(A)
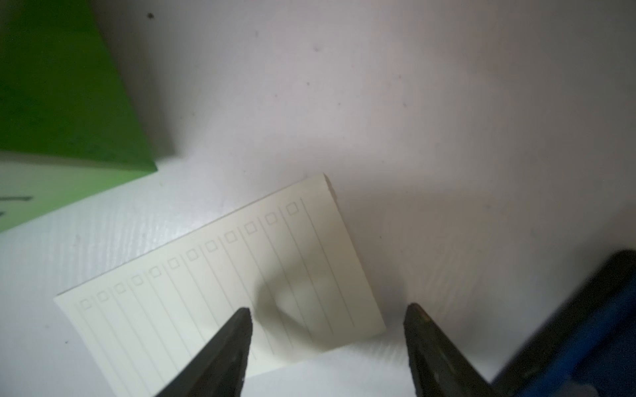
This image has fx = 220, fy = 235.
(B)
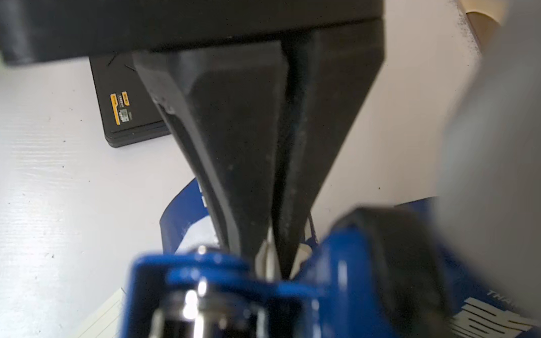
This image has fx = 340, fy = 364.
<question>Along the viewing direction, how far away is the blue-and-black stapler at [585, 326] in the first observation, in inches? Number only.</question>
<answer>4</answer>
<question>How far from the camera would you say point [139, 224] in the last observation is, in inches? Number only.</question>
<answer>13</answer>
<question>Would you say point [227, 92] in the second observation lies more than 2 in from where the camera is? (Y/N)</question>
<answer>Y</answer>
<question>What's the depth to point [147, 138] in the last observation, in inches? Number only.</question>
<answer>15</answer>
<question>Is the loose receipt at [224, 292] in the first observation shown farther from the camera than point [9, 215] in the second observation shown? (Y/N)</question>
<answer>N</answer>
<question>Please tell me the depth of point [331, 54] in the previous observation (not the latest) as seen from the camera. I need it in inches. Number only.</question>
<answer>3</answer>
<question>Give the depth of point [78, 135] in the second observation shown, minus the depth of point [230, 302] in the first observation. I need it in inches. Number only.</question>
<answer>10</answer>
